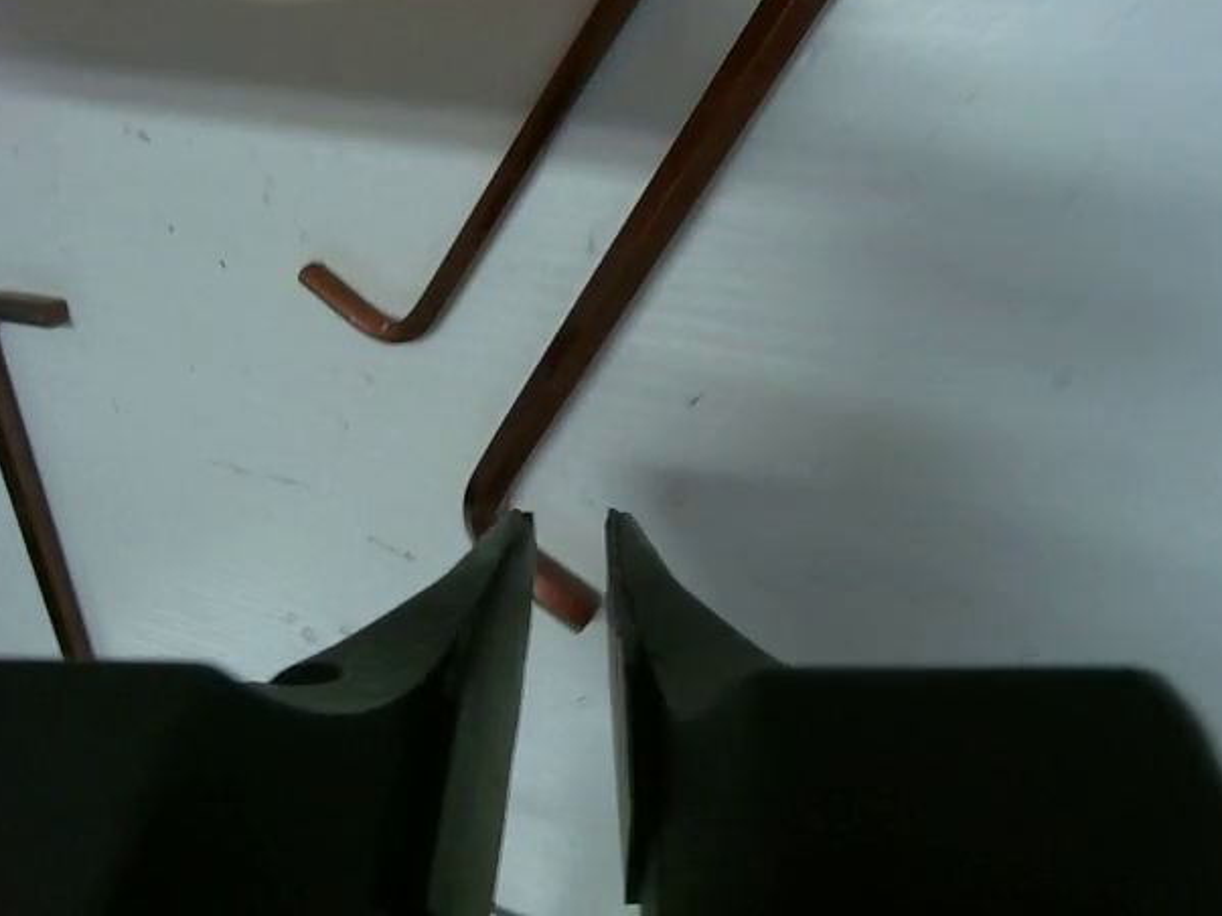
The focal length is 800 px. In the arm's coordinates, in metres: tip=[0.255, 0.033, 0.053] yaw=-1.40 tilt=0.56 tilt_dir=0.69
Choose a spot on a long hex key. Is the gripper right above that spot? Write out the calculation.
Long hex key: pixel (653, 227)
Spot straight below the gripper: (632, 440)
Error right in the image ≈ 0.005 m
Error up in the image ≈ 0.050 m
Image right, in the arm's axes = (cos(yaw), sin(yaw)) = (cos(-1.40), sin(-1.40)) = (0.170, -0.985)
Image up, in the arm's axes = (-sin(yaw), cos(yaw)) = (0.985, 0.170)
Move = error right × image right + error up × image up = 0.005 × (0.170, -0.985) + 0.050 × (0.985, 0.170) = (0.050, 0.004) m
Goal = tip + move = (0.255, 0.033) + (0.050, 0.004) = (0.305, 0.037) m
Length of the move = √(0.050² + 0.004²) = 0.050 m
Lined up (within 0.02 m)? 0.050 ≥ 0.02, so no
